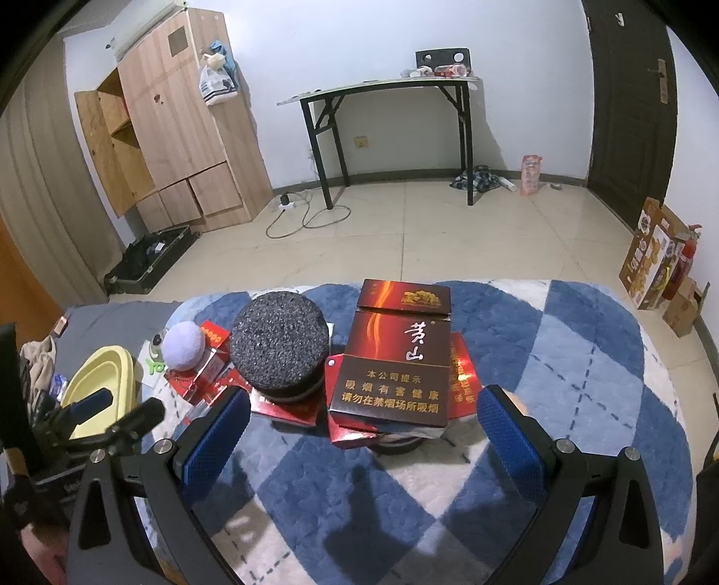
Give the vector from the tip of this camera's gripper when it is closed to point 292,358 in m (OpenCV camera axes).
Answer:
(-0.044, -0.004, 0.034)

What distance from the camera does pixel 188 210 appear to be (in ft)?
5.307

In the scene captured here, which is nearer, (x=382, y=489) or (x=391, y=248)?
(x=382, y=489)

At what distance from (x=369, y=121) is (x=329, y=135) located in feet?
0.949

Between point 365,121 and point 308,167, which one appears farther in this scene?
point 308,167

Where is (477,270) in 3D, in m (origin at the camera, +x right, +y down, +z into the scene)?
(0.447, -0.137, 1.007)

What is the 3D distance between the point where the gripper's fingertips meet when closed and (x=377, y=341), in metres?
0.026

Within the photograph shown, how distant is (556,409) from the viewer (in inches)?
6.75

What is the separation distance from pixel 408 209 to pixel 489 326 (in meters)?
1.303

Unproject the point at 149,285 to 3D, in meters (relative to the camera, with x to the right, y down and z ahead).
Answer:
(-1.316, -0.128, 1.332)

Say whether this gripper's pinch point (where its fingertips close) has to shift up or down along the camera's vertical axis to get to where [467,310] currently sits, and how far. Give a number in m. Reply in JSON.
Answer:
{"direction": "up", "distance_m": 0.032}

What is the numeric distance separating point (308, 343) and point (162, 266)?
5.910 feet

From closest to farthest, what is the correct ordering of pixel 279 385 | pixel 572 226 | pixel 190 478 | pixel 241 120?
pixel 190 478, pixel 279 385, pixel 572 226, pixel 241 120

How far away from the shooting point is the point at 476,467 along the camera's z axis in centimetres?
16.4

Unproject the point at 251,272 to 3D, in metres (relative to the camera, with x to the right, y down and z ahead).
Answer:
(-0.536, -0.161, 1.256)

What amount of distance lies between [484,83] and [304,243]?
1.506 m

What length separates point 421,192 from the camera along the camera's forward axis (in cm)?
155.7

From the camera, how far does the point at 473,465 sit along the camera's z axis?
16.6cm

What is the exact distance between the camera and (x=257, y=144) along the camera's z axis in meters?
1.640

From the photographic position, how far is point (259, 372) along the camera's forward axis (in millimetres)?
156

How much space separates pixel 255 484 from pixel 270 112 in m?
2.047

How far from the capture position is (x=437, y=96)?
4.344 feet

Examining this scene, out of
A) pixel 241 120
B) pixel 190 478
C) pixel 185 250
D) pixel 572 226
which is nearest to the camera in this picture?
pixel 190 478

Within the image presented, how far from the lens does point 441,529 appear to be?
0.141m

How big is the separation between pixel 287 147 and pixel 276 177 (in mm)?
263

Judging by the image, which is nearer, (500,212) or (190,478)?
(190,478)

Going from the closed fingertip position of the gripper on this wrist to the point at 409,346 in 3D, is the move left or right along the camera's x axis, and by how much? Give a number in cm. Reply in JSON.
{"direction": "right", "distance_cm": 2.4}
